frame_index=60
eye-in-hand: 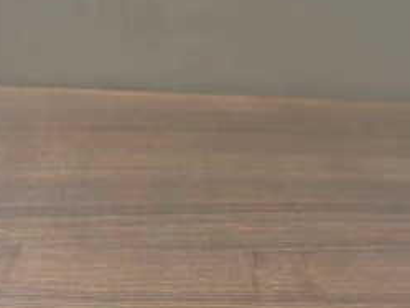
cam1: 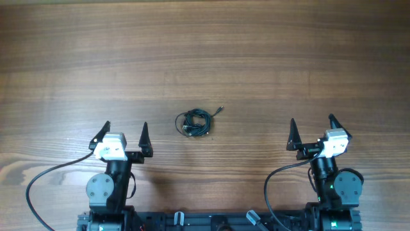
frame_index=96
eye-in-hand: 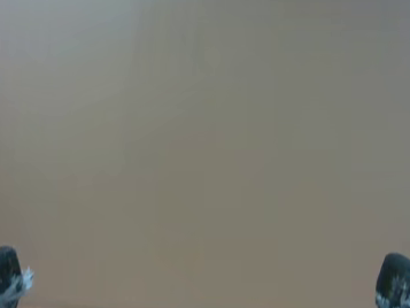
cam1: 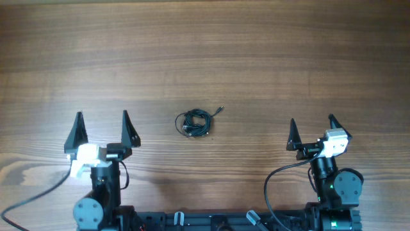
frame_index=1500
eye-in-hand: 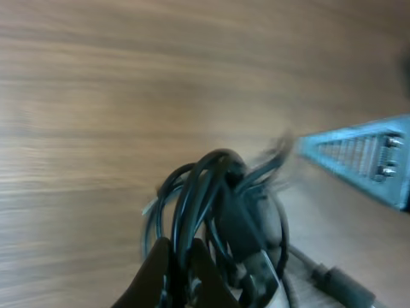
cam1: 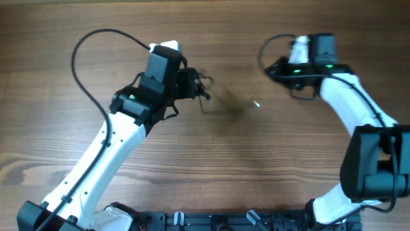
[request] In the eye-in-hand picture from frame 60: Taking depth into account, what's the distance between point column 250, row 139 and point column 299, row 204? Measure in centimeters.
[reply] approximately 11.3cm
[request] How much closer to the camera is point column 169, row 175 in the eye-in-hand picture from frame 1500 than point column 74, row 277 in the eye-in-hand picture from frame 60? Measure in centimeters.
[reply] 5.2cm
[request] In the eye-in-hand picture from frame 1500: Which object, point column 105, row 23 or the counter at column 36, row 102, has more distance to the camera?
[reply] point column 105, row 23
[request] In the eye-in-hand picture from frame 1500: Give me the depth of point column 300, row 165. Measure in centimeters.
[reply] approximately 39.2cm
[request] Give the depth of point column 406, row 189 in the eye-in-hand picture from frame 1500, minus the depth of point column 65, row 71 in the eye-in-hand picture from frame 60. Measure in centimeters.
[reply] -41.5cm
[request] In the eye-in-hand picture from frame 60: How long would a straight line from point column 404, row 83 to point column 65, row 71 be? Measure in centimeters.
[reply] approximately 40.6cm
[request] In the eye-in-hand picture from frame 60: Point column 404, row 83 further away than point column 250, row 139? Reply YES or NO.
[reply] YES
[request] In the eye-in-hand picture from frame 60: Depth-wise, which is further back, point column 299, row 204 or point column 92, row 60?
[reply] point column 92, row 60
